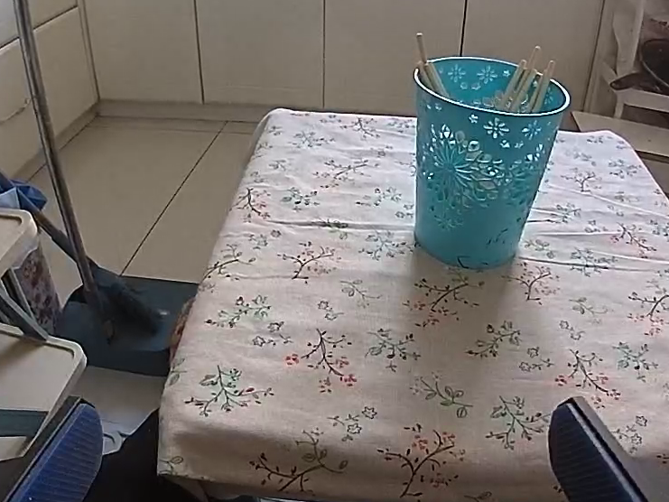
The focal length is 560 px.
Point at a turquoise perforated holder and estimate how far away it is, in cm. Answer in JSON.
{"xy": [482, 177], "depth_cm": 43.3}
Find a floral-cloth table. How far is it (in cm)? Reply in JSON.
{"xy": [471, 374], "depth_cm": 39.9}
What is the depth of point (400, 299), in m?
0.465
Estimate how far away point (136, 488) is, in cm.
33.9
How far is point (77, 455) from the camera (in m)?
0.096
